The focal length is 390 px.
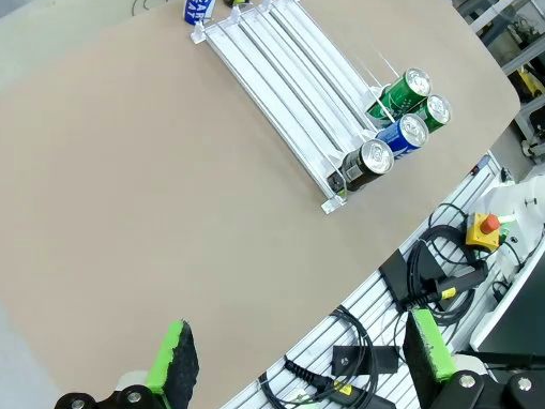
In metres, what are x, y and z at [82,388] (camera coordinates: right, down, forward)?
(-0.261, 0.251, 0.449)

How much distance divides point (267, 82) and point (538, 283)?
2.783 ft

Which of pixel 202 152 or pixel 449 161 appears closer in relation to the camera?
pixel 202 152

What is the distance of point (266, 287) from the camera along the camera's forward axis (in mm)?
559

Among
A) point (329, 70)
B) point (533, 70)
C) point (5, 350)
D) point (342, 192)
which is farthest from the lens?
point (533, 70)

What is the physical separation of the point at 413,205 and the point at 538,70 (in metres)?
2.350

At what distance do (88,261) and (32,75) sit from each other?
0.320 metres

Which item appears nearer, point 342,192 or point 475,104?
point 342,192

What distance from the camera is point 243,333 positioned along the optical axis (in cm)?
53.3

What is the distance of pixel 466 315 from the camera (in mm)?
827

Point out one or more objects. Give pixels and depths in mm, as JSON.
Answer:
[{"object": "rack", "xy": [282, 63], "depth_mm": 650}, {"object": "emergency-stop button", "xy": [484, 229], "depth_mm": 801}]

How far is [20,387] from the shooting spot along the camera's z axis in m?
1.045

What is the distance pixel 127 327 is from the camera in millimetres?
488

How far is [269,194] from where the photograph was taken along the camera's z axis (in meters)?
0.593

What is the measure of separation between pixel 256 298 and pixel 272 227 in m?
0.108

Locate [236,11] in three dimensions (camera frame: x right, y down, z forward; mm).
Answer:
(-63, -337, 619)

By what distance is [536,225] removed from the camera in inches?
31.17

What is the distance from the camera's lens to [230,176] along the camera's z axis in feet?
1.906
